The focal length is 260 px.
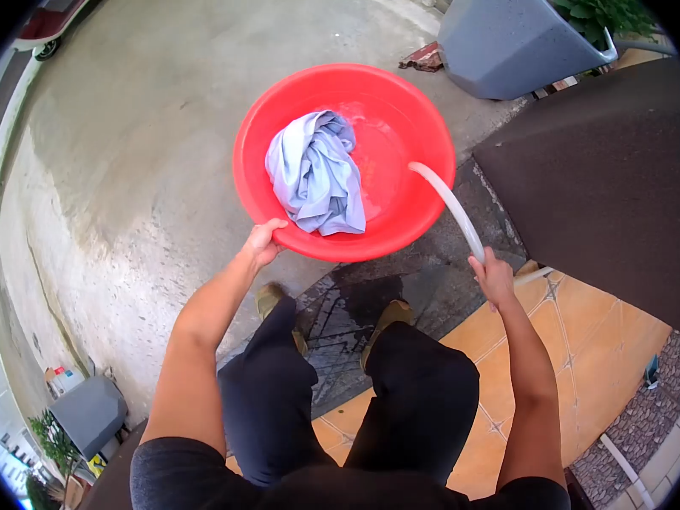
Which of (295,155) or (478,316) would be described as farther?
(478,316)

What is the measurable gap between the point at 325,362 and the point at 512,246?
71.6 centimetres

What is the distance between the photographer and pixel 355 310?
2.437 ft

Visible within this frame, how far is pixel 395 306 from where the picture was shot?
71.0cm

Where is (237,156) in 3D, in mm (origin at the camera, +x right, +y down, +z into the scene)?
(-229, -221, 520)

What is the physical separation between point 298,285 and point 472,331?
582 mm

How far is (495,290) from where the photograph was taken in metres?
0.423

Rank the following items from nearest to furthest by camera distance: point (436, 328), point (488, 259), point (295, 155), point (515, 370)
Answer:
point (515, 370), point (488, 259), point (295, 155), point (436, 328)

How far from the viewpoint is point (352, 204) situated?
589 mm

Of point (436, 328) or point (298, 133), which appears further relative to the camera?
point (436, 328)

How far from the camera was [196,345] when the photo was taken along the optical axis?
0.283m

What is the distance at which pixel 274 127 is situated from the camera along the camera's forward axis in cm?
58.5

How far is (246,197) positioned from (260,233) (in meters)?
0.108

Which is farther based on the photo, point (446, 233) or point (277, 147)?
point (446, 233)

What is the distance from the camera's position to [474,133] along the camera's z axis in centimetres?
64.3

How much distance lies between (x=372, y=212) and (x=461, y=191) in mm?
274

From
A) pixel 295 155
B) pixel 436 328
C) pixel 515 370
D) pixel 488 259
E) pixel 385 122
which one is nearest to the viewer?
pixel 515 370

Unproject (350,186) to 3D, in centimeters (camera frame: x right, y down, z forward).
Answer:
(2.3, -15.8, 58.5)

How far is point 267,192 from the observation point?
584mm

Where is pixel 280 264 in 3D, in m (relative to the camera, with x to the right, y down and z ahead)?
(-0.169, 0.026, 0.726)

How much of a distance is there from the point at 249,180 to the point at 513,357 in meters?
0.635

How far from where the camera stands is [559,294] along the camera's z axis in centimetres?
74.2

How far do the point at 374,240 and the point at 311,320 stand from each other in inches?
12.89
